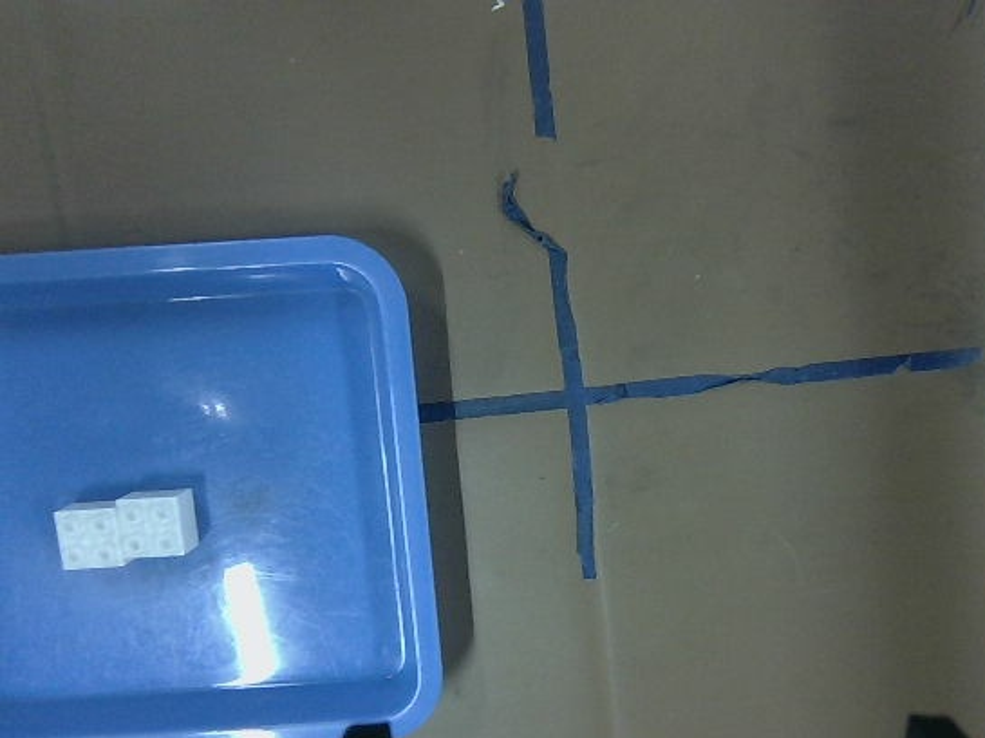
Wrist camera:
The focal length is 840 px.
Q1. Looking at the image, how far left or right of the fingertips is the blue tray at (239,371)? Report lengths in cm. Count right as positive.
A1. -19.4

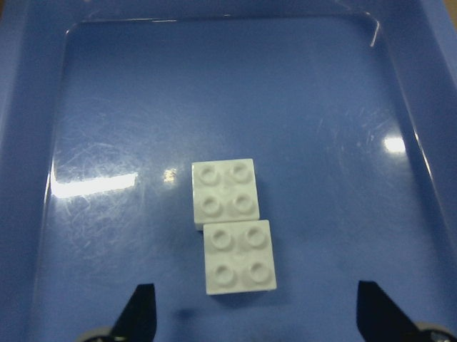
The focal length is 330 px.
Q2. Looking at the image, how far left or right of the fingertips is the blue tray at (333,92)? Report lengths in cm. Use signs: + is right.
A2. 5.4

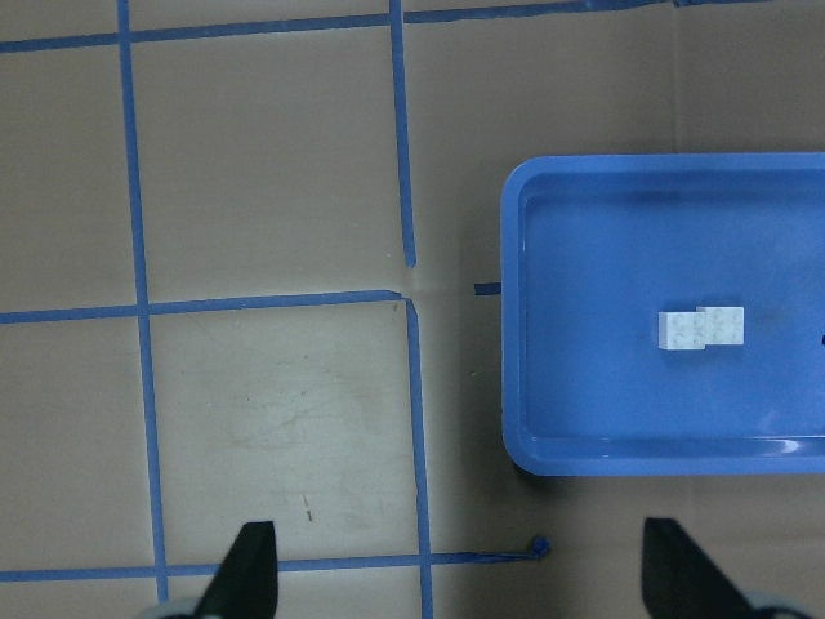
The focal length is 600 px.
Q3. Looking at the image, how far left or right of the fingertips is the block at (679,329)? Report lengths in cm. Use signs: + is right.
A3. 20.8

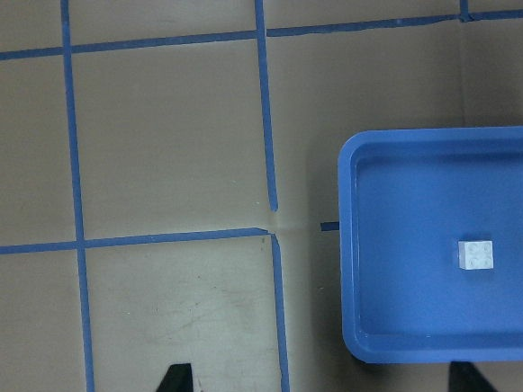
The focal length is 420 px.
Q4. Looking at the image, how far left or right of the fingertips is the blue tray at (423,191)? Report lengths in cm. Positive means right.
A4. 14.5

